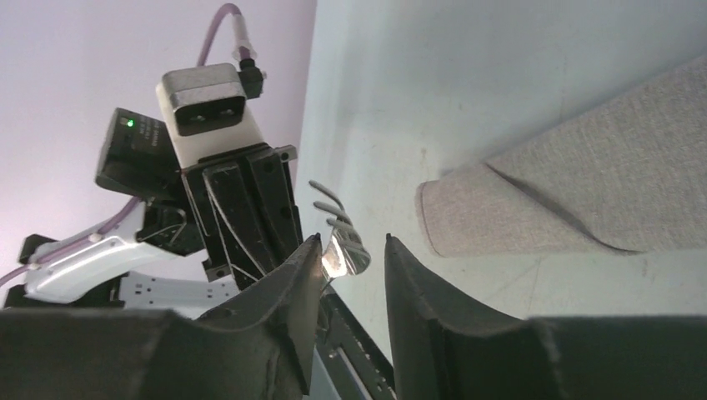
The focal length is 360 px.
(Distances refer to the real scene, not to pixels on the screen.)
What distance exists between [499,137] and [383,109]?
0.713 feet

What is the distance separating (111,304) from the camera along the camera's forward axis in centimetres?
48.0

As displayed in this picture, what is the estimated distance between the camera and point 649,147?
186mm

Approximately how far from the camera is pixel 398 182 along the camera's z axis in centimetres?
45.7

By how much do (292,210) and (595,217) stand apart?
194mm

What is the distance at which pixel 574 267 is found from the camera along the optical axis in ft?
0.81

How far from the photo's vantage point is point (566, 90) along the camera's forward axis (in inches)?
10.13

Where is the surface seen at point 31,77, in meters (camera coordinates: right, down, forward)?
(-0.628, -0.238, 0.687)

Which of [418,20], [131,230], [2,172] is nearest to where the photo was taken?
[131,230]

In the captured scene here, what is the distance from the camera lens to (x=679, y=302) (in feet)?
0.64

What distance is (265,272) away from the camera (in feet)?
0.77

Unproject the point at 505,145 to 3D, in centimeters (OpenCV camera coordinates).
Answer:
(12.7, -4.7, 30.5)

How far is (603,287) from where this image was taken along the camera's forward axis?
229 mm

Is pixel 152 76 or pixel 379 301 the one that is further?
pixel 152 76

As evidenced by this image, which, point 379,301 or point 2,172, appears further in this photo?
point 2,172

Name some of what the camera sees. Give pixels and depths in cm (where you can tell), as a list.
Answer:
- fork (343, 252)
- case (568, 191): 23.2 cm

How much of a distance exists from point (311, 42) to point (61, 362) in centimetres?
95.0

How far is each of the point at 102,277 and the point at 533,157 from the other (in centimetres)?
44.5
